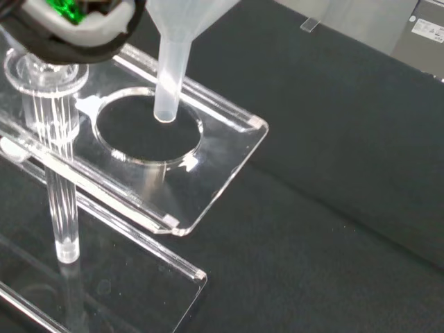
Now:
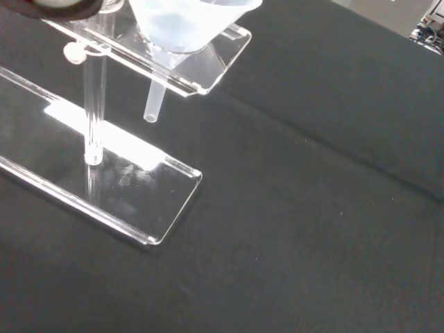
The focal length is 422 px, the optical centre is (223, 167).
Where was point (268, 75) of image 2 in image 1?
[299, 138]
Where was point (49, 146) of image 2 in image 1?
[15, 236]
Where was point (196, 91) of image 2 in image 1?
[170, 230]
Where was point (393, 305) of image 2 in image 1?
out of view
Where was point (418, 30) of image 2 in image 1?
out of view
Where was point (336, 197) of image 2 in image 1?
[384, 309]
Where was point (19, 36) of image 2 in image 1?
hidden
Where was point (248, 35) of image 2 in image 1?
[264, 128]
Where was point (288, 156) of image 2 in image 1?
[321, 248]
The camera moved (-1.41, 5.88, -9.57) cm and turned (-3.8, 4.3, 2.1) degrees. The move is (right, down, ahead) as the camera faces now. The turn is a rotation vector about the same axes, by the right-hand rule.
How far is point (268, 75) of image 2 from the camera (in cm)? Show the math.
In image 1: (299, 138)
Lens distortion: small
Corrected for the turn = (299, 138) rotated by (3.8, -4.3, -2.1) degrees = (265, 108)
Parallax in y = 108 − 75 = 33 px
Pixels from centre = 108 − 167 = -59 px
Depth = (focal length × move down − pixels from centre × move ahead) ÷ parallax = (422 × 5.88 − (-59) × (-9.57)) ÷ 33 = (2481.36 − 564.63) ÷ 33 = 1916.73 ÷ 33 = 58.1 cm
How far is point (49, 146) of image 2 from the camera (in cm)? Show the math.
In image 1: (15, 236)
Lens distortion: small
Corrected for the turn = (15, 236) rotated by (3.8, -4.3, -2.1) degrees = (-21, 218)
Parallax in y = 218 − 146 = 72 px
Pixels from centre = 218 − 167 = 51 px
Depth = (focal length × move down − pixels from centre × move ahead) ÷ parallax = (422 × 5.88 − 51 × (-9.57)) ÷ 72 = (2481.36 − (-488.07)) ÷ 72 = 2969.43 ÷ 72 = 41.2 cm
